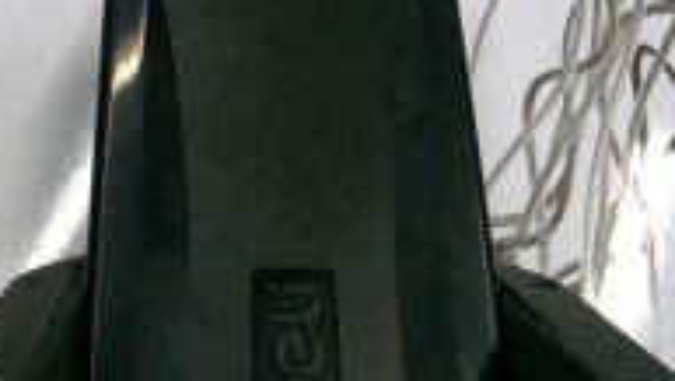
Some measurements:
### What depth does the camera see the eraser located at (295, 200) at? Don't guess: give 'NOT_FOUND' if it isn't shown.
approximately 8.4 cm

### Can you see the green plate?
no

